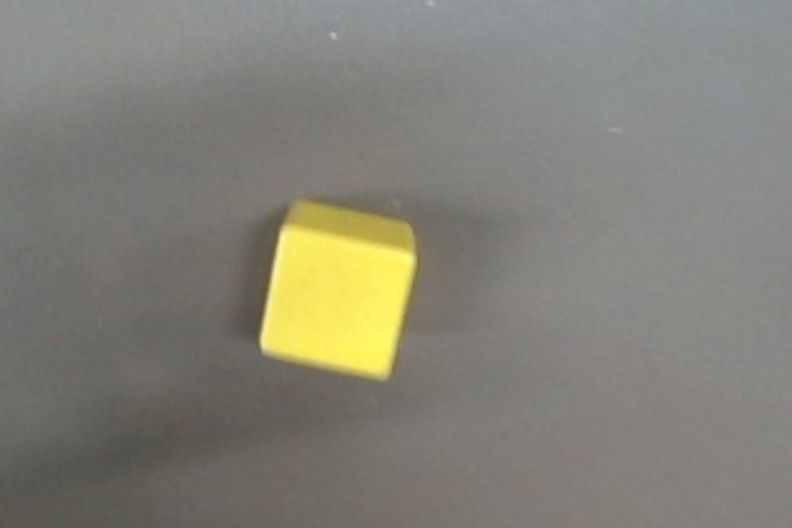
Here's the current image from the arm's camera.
Checking: how far is the block at (340,292) from my camera right now? Somewhere near 368 mm.
How wide is the block at (340,292), for grasping purposes? About 53 mm.
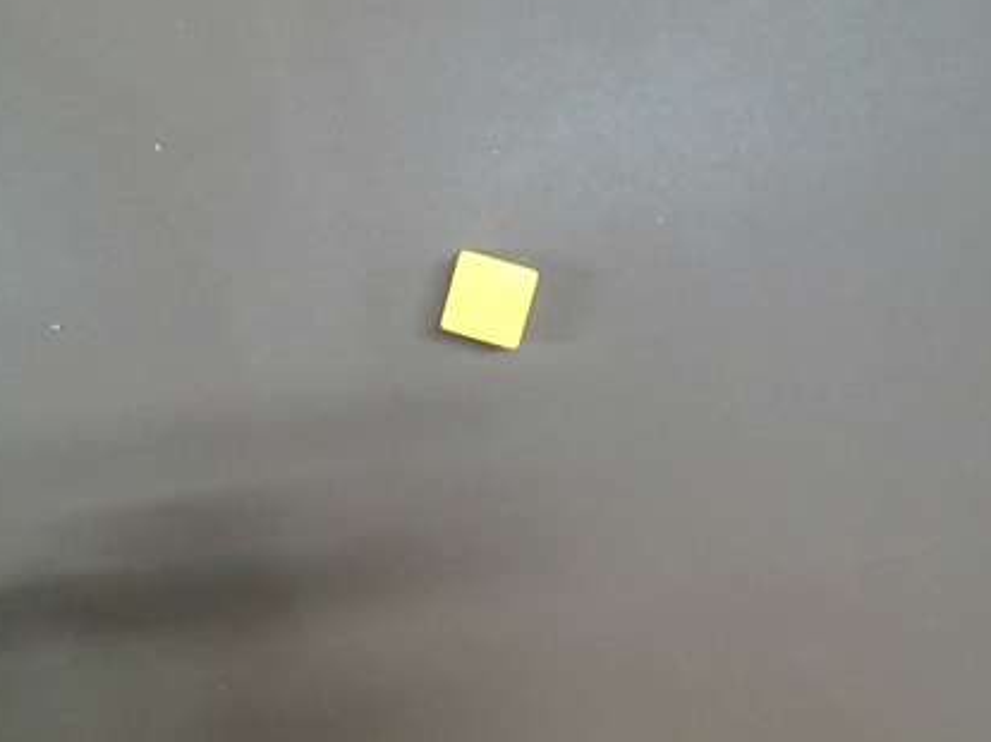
Checking: how far is the block at (489,295) from my camera right now? Somewhere near 585 mm.
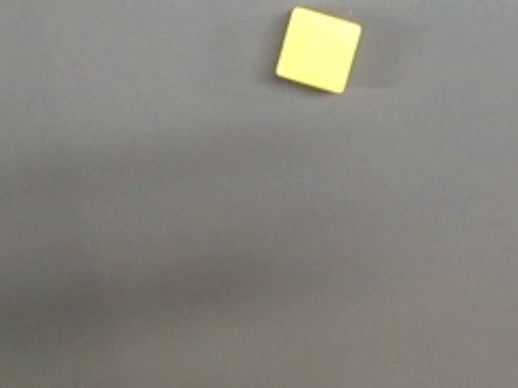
Checking: how far is the block at (319,49) from my camera right now? Somewhere near 589 mm.
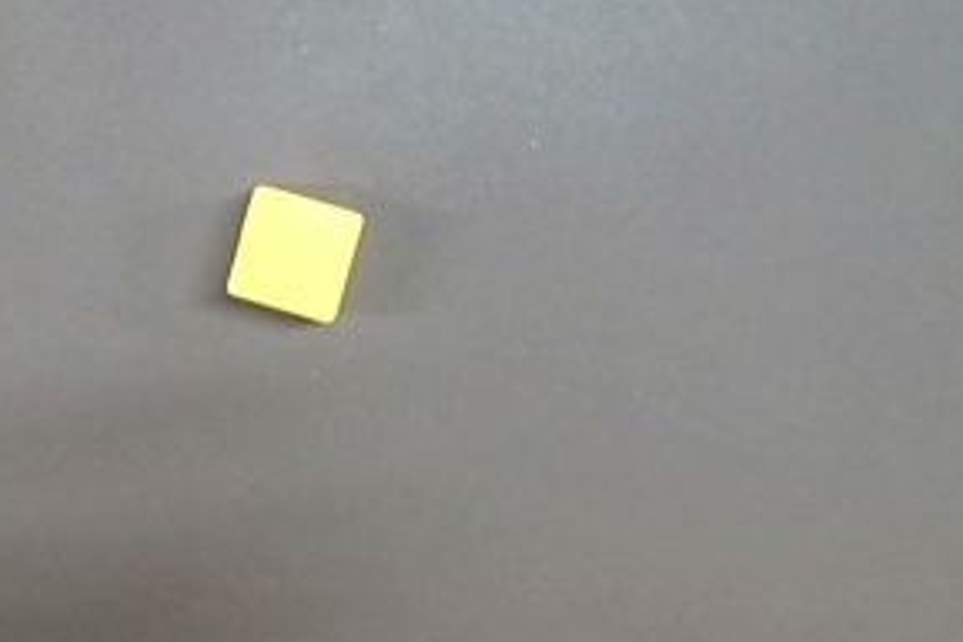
Checking: how far is the block at (292,255) from my camera right now? Somewhere near 588 mm.
